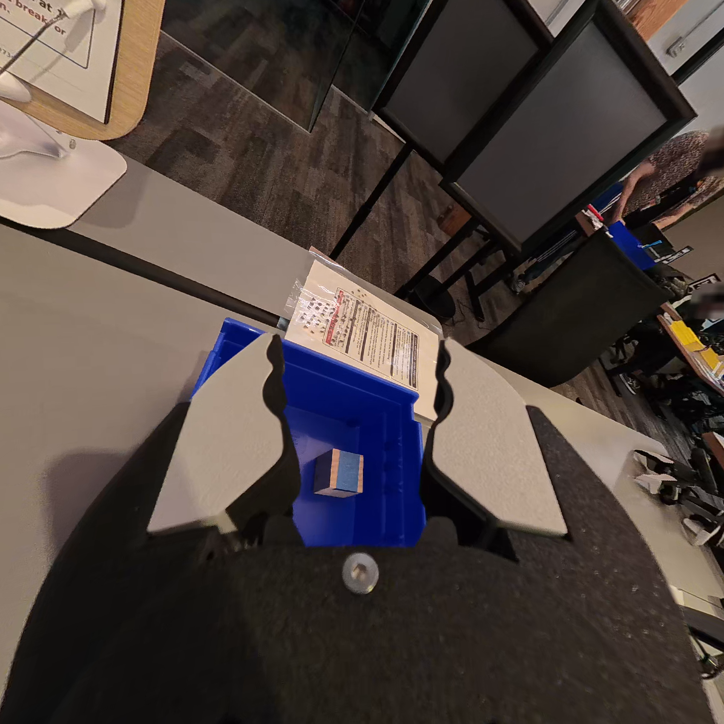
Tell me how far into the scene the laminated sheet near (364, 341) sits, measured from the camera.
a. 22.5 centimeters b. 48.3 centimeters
b

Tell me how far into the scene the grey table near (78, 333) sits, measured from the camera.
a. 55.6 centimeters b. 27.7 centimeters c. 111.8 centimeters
b

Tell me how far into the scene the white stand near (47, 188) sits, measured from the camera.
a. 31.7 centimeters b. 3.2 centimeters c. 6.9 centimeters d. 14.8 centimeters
a

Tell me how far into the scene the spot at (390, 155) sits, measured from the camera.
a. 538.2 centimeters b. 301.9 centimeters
b

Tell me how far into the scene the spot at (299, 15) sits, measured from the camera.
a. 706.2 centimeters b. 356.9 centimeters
b

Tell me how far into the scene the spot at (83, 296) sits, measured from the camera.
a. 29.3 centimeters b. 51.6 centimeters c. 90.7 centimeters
a

